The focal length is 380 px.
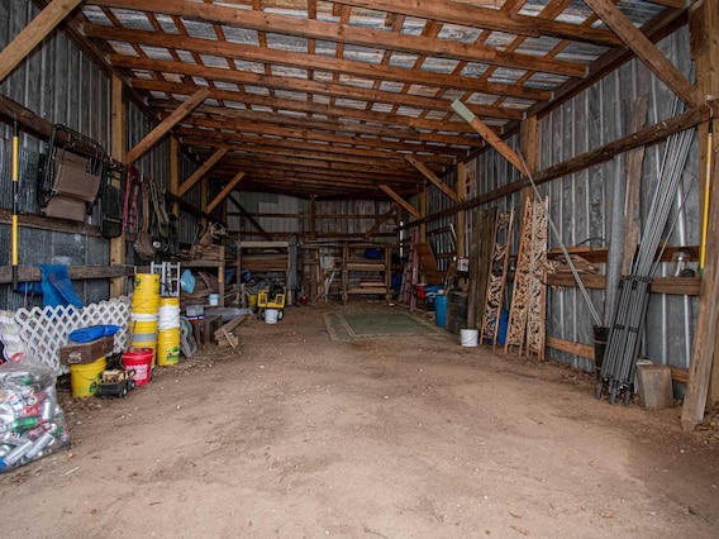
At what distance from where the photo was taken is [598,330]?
4.42 metres

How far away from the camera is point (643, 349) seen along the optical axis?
13.7 ft

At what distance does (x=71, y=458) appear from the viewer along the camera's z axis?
2517 mm

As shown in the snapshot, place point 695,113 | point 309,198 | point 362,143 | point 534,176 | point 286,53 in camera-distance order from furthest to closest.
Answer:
point 309,198 > point 362,143 > point 534,176 > point 286,53 > point 695,113

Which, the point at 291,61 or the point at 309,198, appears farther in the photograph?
the point at 309,198

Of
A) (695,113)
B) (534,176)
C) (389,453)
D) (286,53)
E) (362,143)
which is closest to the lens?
(389,453)

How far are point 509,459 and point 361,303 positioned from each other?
32.6ft

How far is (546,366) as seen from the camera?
5258 millimetres

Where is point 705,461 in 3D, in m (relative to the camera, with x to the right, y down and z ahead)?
(2.39, 1.33, 2.63)

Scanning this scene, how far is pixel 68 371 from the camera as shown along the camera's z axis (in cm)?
398

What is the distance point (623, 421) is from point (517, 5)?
415cm

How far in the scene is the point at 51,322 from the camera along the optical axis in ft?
12.6

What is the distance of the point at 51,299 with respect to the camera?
3964 millimetres

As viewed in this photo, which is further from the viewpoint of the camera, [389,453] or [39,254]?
[39,254]

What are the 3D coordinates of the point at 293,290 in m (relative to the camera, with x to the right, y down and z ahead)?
(-2.09, 0.65, 11.80)

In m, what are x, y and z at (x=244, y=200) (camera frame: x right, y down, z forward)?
(-4.30, -2.59, 14.10)

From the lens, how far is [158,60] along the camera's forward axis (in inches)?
208

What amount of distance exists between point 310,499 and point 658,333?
12.9 feet

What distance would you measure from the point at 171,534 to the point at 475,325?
5.84 metres

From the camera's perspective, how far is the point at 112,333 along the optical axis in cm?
394

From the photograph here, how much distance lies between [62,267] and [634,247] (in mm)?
6384

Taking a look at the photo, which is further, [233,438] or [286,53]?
[286,53]

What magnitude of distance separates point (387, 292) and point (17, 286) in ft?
32.5
